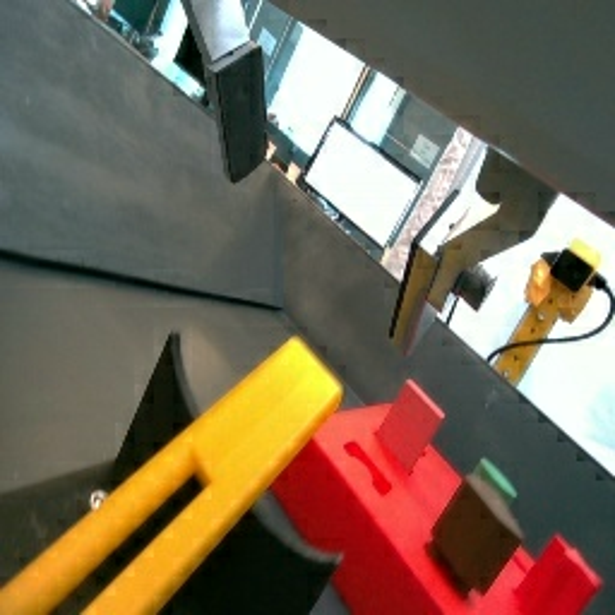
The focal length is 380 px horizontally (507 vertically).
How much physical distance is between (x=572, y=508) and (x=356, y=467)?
36.3cm

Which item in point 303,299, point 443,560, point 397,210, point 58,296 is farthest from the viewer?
point 397,210

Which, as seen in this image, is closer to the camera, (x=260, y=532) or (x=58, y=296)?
(x=260, y=532)

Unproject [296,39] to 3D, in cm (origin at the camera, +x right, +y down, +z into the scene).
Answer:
(-4.1, -228.1, 422.3)

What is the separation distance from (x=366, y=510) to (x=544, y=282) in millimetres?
454

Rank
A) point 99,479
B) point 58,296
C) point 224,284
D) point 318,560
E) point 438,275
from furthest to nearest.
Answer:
point 224,284, point 58,296, point 99,479, point 318,560, point 438,275

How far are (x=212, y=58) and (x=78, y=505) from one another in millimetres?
165

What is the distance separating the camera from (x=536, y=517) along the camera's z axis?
0.477 m

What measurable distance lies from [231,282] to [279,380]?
0.351m

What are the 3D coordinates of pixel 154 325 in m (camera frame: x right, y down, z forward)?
(-0.139, 0.013, 0.357)

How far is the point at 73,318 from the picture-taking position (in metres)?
0.289

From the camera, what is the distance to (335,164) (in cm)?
249.0

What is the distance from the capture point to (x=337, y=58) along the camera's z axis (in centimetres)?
397.8

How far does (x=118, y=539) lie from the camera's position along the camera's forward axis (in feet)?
0.480

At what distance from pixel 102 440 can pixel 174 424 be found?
0.214 ft

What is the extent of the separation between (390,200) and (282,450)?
228.1 centimetres

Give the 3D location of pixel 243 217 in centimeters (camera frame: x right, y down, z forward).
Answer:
(-8.8, -10.5, 58.3)

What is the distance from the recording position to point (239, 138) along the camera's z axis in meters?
0.155

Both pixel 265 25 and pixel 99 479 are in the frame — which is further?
pixel 265 25

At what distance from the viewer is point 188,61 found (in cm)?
294.1

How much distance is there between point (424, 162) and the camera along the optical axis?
12.007 feet

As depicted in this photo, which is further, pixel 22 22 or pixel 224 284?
pixel 224 284

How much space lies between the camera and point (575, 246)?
1.697 feet
